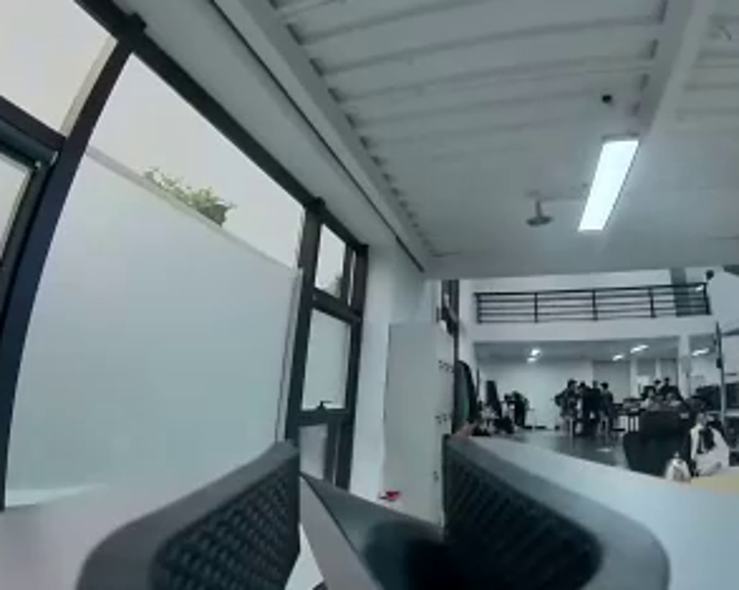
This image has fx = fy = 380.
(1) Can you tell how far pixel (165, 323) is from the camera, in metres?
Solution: 1.530 m
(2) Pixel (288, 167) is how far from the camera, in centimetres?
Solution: 234.2 cm
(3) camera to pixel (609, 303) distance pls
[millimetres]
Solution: 4505 mm
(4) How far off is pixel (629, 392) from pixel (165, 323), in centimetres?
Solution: 526.1 cm
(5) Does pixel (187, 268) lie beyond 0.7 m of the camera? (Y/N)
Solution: Y
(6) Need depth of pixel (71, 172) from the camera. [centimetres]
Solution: 101.1 cm
